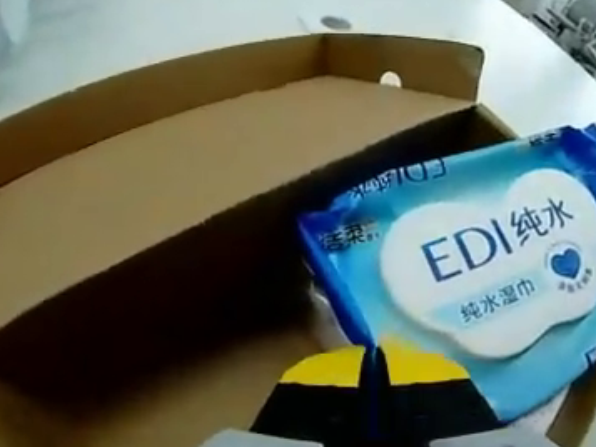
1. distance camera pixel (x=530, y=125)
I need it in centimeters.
35.7 cm.
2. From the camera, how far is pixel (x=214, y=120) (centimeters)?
21.2 cm.
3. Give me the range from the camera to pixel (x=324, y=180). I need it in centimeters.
14.8 cm.
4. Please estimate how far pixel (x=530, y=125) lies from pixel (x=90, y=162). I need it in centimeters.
45.4 cm.
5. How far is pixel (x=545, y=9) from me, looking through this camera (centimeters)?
313.4 cm.
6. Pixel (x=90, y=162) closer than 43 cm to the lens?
Yes.
